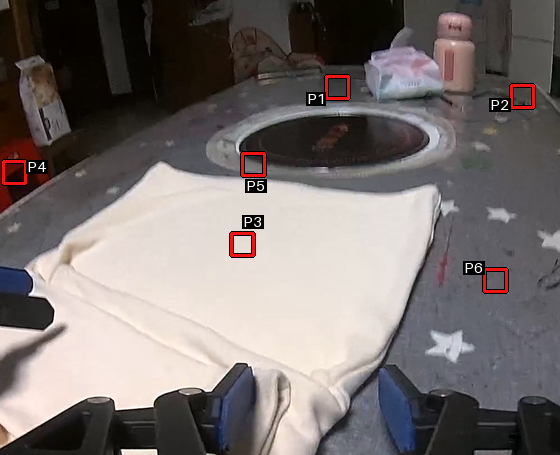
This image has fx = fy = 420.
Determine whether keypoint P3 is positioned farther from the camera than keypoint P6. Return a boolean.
True
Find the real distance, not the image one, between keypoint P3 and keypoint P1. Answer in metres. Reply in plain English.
I'd say 0.594 m.
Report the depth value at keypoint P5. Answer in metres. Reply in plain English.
About 0.456 m.
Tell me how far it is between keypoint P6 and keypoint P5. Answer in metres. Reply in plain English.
They're about 0.293 m apart.
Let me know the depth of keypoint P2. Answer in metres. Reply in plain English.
0.676 m, roughly.
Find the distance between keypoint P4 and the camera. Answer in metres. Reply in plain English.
Looks like 1.717 m.
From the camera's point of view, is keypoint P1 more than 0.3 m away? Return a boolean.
True
